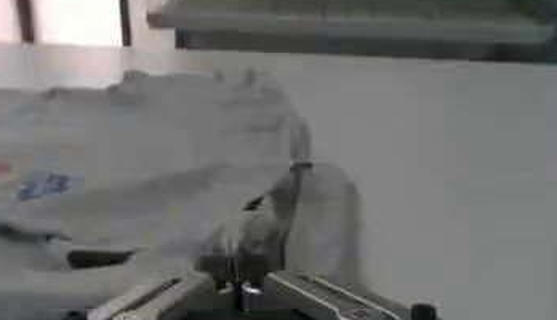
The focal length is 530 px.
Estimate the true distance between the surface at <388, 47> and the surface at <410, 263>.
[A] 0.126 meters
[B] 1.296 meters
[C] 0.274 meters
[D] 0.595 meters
[B] 1.296 meters
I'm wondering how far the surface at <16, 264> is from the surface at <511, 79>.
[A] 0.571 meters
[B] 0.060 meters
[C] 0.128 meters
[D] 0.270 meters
[A] 0.571 meters
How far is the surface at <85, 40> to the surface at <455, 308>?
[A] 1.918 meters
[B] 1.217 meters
[A] 1.918 meters
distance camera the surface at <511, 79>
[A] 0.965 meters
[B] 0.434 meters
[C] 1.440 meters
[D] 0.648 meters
[D] 0.648 meters
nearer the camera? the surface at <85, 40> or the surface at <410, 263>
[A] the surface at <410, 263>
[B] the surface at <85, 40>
[A] the surface at <410, 263>
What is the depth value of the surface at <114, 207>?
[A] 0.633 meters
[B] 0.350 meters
[B] 0.350 meters
